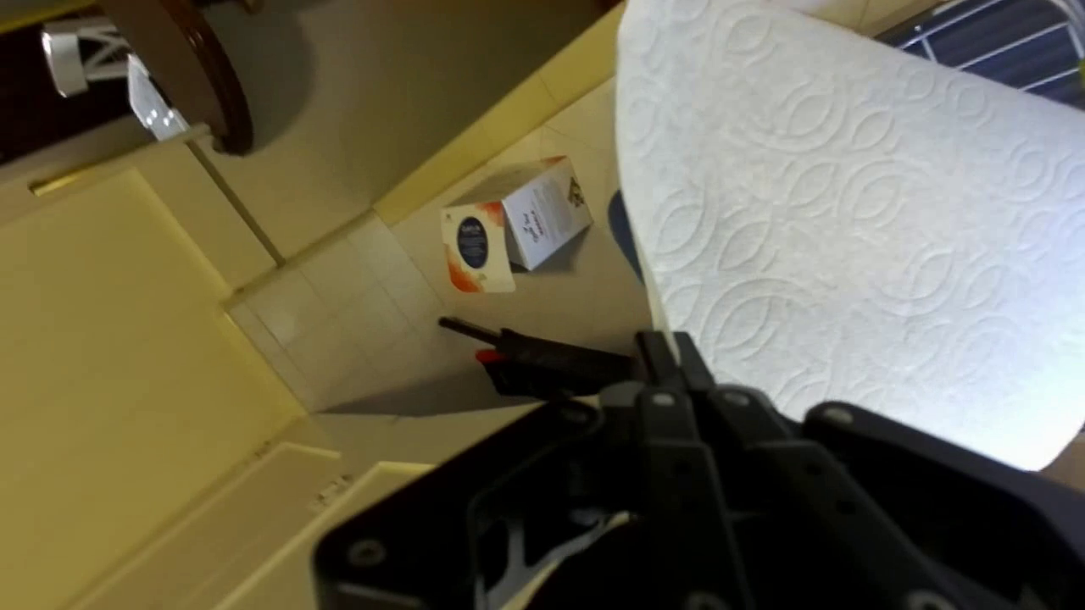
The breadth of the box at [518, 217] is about 13.5 centimeters.
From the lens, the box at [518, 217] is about 76.4 centimeters away.
